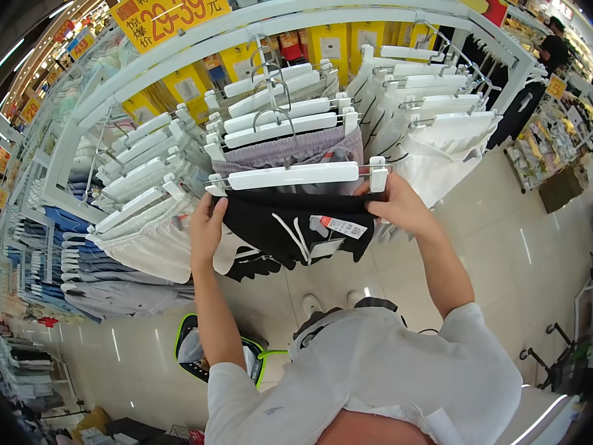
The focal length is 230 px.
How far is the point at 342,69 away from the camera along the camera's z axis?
54.0 cm

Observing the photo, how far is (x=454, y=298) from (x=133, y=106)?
88.8 centimetres

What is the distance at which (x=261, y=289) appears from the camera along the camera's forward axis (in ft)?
4.90

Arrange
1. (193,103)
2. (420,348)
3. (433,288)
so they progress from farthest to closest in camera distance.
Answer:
(193,103), (433,288), (420,348)

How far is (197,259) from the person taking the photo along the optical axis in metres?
0.37

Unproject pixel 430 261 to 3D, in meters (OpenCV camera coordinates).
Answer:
(0.224, 0.068, 0.331)

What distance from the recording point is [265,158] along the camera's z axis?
43.0 centimetres

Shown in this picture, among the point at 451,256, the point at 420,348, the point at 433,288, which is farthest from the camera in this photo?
the point at 433,288

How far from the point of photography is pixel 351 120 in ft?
1.20

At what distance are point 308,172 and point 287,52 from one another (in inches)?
68.75

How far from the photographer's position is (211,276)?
37.9cm

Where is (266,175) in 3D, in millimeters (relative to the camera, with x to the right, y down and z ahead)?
(-43, -68, 325)

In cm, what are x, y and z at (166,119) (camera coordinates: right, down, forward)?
(-31.1, -24.0, 43.4)

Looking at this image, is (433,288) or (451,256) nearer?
(451,256)

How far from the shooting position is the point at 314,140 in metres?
0.41

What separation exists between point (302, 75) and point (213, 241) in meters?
0.36

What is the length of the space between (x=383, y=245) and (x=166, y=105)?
51.78 inches

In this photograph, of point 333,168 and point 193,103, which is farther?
point 193,103

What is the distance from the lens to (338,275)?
1.48 m

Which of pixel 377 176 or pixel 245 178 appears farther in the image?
pixel 245 178

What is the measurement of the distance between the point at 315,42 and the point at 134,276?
0.95 meters

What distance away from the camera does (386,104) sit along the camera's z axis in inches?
16.74

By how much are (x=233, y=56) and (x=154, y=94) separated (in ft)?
0.92
